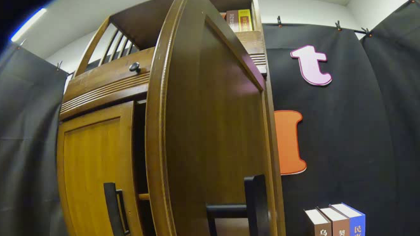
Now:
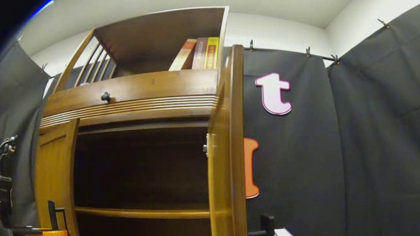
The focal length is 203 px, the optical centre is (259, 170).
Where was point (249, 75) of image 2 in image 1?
[282, 49]
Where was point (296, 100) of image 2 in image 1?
[335, 71]
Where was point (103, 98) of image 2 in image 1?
[132, 69]
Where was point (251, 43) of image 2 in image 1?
[278, 19]
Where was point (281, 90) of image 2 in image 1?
[319, 61]
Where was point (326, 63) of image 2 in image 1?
[358, 36]
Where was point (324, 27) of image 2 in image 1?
[345, 4]
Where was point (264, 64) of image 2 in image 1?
[295, 38]
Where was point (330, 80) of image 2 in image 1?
[366, 51]
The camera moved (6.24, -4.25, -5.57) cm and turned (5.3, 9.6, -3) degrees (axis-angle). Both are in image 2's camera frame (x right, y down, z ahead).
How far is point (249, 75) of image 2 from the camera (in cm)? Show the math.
Match in image 1: (282, 49)
Lens distortion: too large to triangulate
Depth by eye ~ 104.3 cm
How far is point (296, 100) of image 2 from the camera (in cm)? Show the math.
Match in image 1: (335, 71)
Lens distortion: too large to triangulate
Depth by eye ~ 105.6 cm
